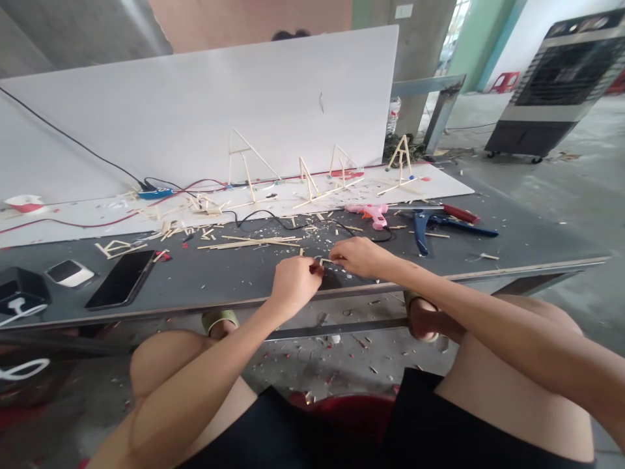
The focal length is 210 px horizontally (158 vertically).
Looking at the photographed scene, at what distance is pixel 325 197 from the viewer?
0.604m

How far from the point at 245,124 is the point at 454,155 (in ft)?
9.930

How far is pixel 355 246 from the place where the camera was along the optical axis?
1.071 feet

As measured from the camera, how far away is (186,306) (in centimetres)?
37.8

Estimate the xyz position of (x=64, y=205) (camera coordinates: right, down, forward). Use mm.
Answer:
(-953, -149, 784)

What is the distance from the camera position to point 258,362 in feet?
2.886

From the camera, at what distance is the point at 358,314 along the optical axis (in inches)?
39.81

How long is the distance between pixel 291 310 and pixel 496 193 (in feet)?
2.224

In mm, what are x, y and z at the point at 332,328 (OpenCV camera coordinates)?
(69, 441, 729)

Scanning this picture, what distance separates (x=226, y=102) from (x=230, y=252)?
24.77 inches

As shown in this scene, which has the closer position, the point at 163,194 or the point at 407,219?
the point at 407,219

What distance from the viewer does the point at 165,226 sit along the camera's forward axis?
1.880 ft

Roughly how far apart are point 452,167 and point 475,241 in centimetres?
44.3

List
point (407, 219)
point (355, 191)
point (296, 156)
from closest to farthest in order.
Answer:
point (407, 219) < point (355, 191) < point (296, 156)

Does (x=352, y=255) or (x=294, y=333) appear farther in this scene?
(x=294, y=333)

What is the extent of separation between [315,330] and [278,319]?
1.793 ft

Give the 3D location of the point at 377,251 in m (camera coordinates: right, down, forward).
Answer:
(0.099, 0.036, 0.320)

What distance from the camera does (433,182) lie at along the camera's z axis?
61.6 centimetres

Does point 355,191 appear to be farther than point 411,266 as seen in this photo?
Yes

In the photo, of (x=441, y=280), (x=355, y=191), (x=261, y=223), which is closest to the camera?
(x=441, y=280)

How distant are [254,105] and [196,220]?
19.71 inches

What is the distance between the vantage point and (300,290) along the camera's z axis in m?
0.300

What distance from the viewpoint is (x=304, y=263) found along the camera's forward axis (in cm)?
32.3
